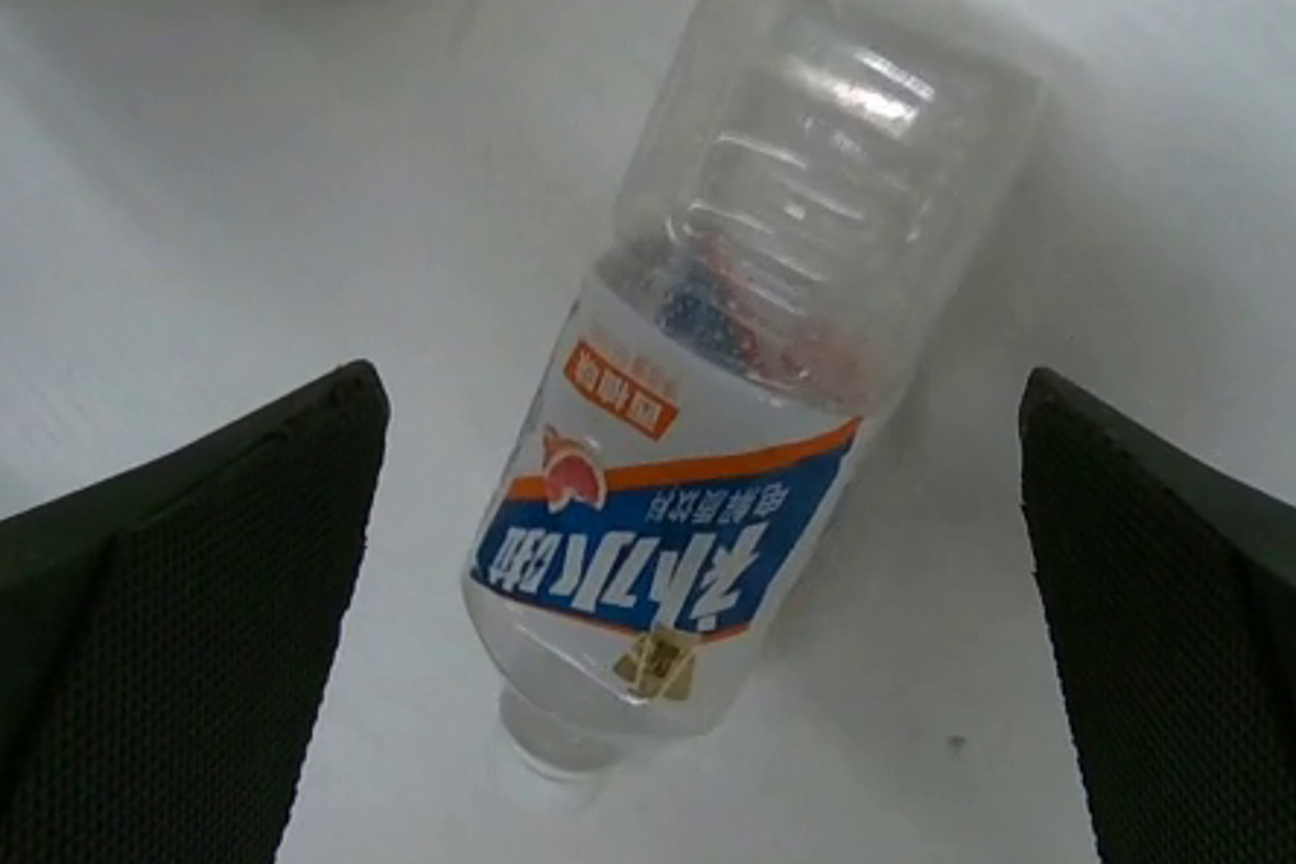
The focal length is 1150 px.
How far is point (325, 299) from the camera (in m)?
0.311
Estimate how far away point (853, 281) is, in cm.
21.4
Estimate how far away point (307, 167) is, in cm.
30.5
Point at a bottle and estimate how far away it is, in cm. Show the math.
Position in the image: (827, 159)
Edge pixels: (568, 324), (850, 465)
Span in pixels = √((850 − 568)² + (465 − 324)²) = 315 px
True span ≈ 5.9 cm
Distance from the camera = focal length × true span ÷ span in pixels = 1150 × 5.9 ÷ 315 = 21.5 cm
